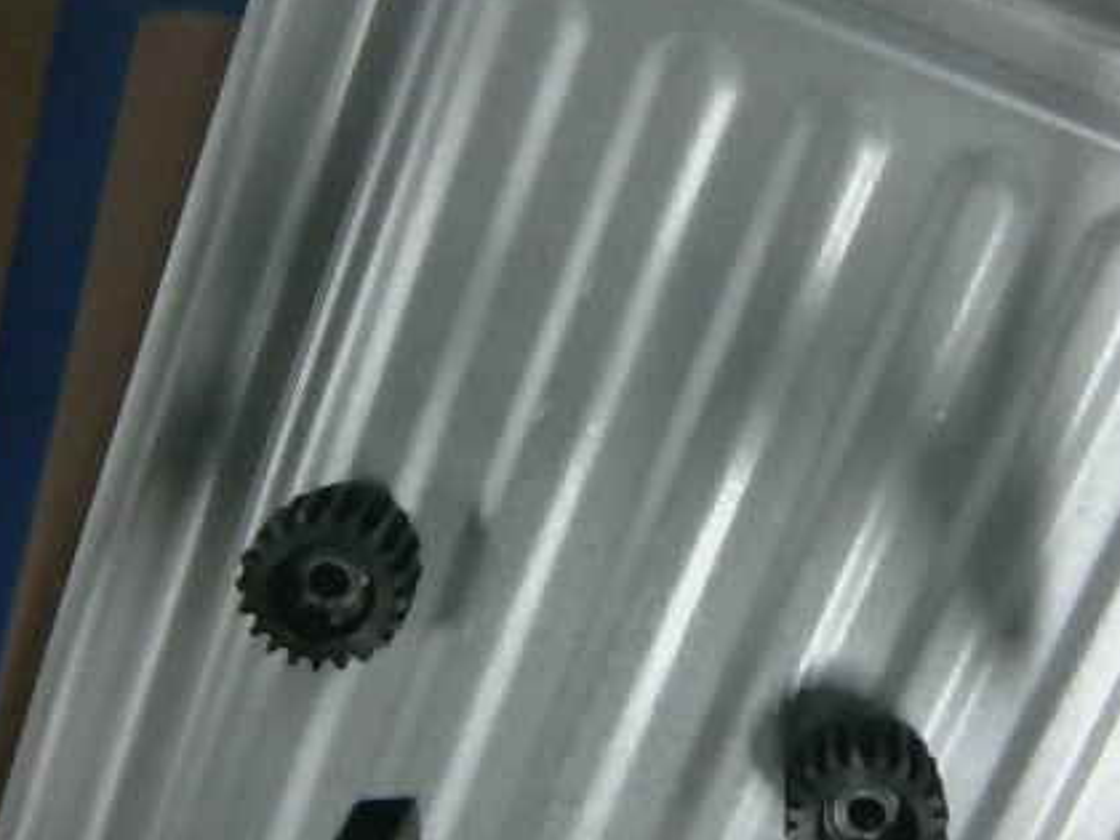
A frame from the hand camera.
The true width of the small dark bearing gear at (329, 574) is 0.8 inches.
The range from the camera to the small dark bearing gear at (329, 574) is 6.2 inches.
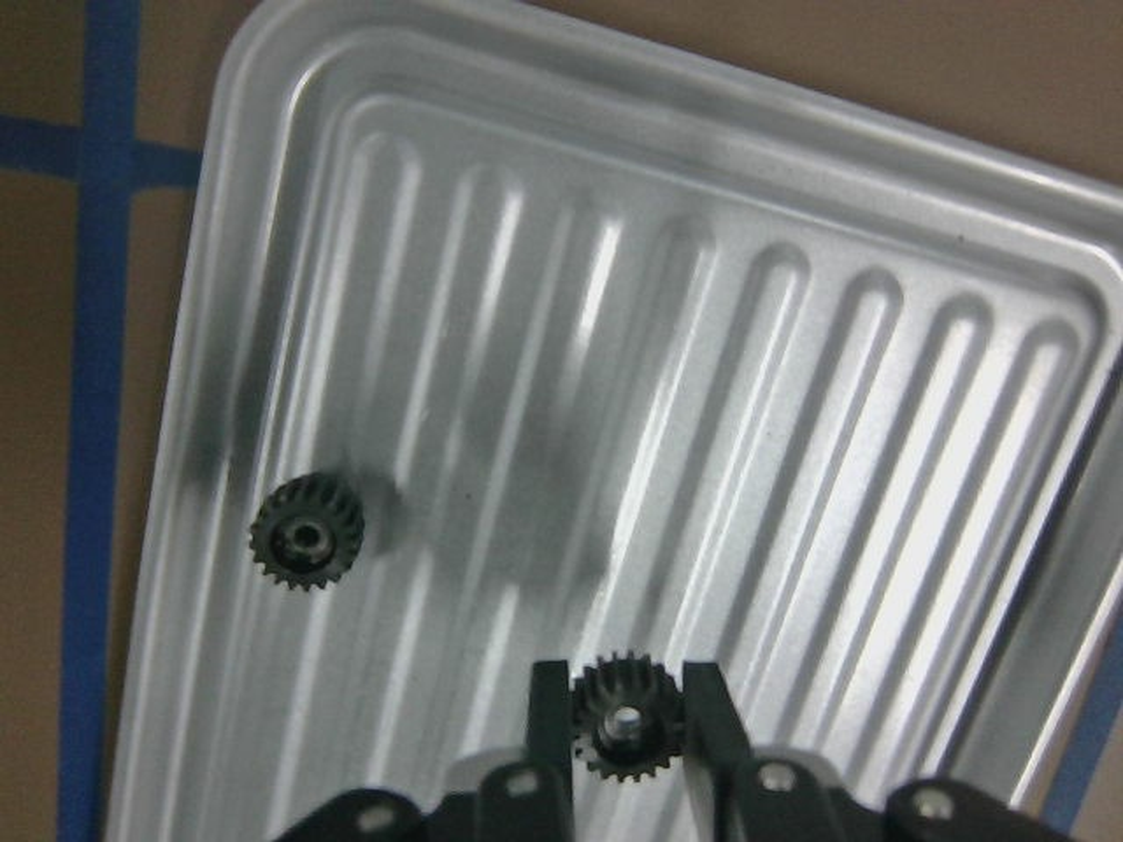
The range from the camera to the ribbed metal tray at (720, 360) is 6.7 inches.
